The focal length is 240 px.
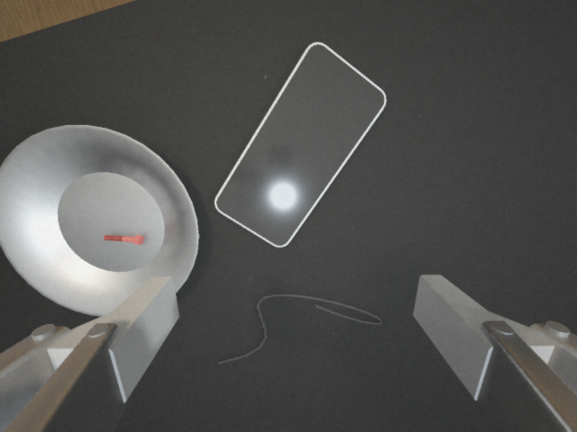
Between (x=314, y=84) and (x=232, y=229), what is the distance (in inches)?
5.56

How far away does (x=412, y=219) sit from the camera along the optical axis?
227 millimetres

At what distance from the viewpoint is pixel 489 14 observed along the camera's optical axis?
19.0cm

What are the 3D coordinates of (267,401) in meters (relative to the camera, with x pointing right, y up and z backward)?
(-0.024, -0.208, -0.272)

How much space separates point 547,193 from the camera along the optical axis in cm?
22.5

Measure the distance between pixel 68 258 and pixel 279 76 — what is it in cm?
24.5

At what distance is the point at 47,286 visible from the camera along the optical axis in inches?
8.36

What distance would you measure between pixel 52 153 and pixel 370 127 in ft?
0.832

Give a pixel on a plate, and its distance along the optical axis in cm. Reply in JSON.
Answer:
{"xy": [87, 204], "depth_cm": 21.2}

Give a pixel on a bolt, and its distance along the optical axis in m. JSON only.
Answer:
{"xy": [123, 238], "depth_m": 0.213}

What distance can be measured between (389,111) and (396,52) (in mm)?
44

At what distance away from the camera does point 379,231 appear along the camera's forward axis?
0.229m

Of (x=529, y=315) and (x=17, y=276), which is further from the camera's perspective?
(x=529, y=315)

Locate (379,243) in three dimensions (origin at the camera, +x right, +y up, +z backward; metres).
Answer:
(0.086, -0.026, -0.232)

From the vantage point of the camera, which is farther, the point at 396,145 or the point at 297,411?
the point at 297,411

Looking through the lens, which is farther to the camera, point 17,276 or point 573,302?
point 573,302

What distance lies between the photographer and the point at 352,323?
0.826 feet

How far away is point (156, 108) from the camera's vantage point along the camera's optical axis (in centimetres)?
19.9

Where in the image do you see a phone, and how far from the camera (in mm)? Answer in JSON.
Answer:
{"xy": [300, 146], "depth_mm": 201}

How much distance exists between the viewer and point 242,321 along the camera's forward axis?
247mm
